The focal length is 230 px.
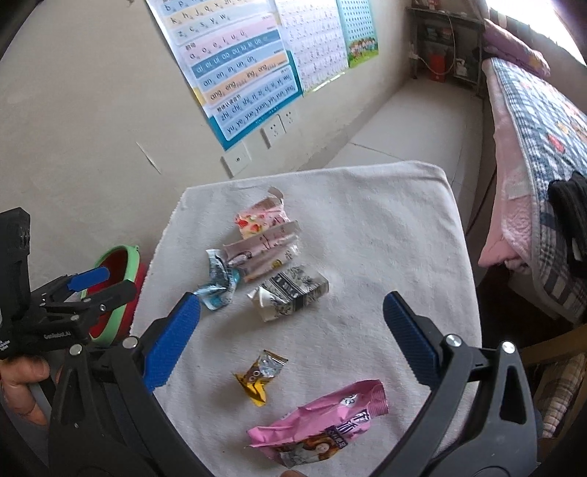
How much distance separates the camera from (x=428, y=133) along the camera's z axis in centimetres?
105.5

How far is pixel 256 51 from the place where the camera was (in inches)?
20.78

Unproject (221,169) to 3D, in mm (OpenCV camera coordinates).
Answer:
(-220, -191, 667)

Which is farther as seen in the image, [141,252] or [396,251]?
[141,252]

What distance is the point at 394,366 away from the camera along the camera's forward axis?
8.03 inches

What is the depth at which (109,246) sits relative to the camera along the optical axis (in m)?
0.47

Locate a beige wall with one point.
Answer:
(92, 109)

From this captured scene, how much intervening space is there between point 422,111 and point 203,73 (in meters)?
1.39

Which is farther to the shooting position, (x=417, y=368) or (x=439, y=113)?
(x=439, y=113)

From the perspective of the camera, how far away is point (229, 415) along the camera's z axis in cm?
21.0

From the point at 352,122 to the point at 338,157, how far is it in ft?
0.79

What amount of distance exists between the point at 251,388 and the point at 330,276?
17.1cm

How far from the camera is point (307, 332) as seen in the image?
256mm

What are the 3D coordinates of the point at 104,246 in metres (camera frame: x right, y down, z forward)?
(-0.508, 0.043, 0.455)

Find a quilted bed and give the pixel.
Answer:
(532, 120)

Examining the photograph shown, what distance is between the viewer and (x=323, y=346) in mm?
242

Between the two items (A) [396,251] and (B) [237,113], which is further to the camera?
(B) [237,113]

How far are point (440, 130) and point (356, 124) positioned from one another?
0.54 metres

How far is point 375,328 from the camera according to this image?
0.775 ft
